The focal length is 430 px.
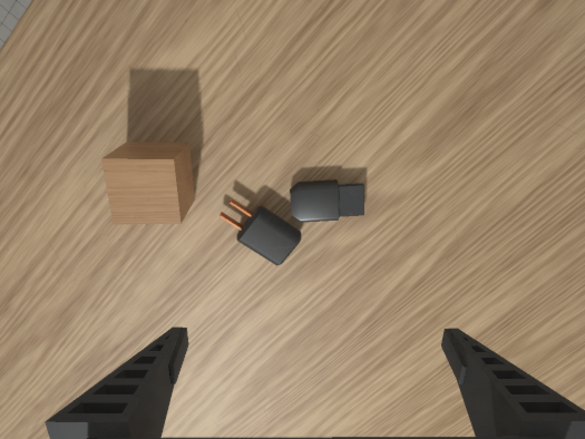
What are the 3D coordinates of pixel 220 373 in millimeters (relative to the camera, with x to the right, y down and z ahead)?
(-62, 133, 371)

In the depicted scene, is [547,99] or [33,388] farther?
[33,388]

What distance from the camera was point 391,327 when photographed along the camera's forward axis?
35.2cm

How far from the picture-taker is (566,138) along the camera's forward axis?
0.946ft

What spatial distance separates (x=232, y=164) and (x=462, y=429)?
13.02 inches

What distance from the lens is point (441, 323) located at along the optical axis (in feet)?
1.153

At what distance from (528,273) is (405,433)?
0.193 metres

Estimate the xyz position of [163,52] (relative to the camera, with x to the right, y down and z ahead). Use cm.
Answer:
(-8.0, -10.4, 26.5)

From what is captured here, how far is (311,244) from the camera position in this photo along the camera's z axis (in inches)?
12.61

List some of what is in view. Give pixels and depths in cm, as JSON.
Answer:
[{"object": "plug", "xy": [265, 233], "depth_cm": 29.8}, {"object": "cube", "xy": [149, 182], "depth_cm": 25.6}]

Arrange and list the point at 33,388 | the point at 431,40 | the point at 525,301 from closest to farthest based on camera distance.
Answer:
the point at 431,40
the point at 525,301
the point at 33,388

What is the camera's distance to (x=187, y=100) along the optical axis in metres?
0.277

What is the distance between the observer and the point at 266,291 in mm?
337

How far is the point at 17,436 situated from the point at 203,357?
19.7cm

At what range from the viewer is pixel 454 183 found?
0.301m

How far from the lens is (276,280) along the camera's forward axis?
0.333 m

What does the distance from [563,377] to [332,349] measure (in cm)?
21.2

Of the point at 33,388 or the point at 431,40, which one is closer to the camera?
the point at 431,40
